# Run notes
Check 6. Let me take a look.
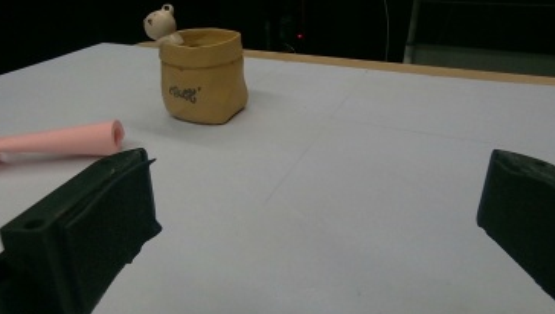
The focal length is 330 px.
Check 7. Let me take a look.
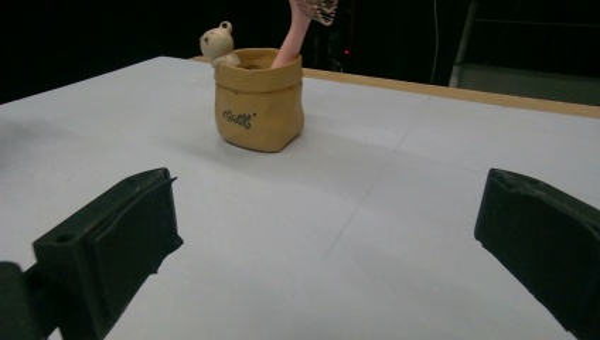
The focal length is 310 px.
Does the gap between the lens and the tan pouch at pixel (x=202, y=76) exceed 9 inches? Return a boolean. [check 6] true
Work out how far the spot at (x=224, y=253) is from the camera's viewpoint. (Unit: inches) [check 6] 7.5 inches
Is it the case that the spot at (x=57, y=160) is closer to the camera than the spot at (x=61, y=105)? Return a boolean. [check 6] true
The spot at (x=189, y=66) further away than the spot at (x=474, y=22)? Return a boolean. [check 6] false
